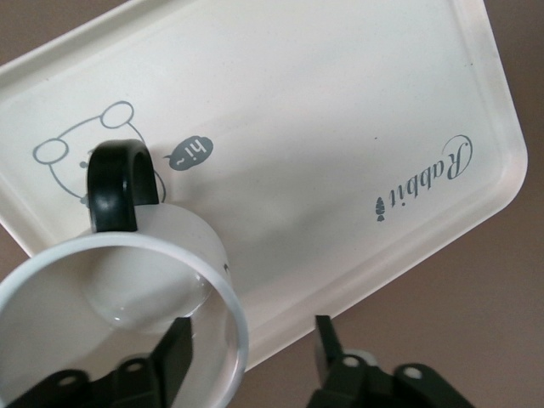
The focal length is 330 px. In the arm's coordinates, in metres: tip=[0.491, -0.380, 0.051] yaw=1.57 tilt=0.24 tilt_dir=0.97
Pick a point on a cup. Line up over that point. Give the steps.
Cup: at (128, 315)
Where the gripper would land: (242, 285)
Offset right in the image ≈ -0.072 m
Offset up in the image ≈ -0.012 m
Image right, in the arm's axes = (cos(yaw), sin(yaw)) = (cos(1.57), sin(1.57)) = (0.001, 1.000)
Image up, in the arm's axes = (-sin(yaw), cos(yaw)) = (-1.000, 0.001)
Move = offset right · image right + offset up · image up = -0.072 · (0.001, 1.000) + (-0.012) · (-1.000, 0.001) = (0.012, -0.072) m
Target = tip + move = (0.491, -0.380) + (0.012, -0.072) = (0.503, -0.452) m
Length of the move = √(0.012² + (-0.072)²) = 0.073 m
Already lined up (within 0.02 m)? 0.073 ≥ 0.02, so no
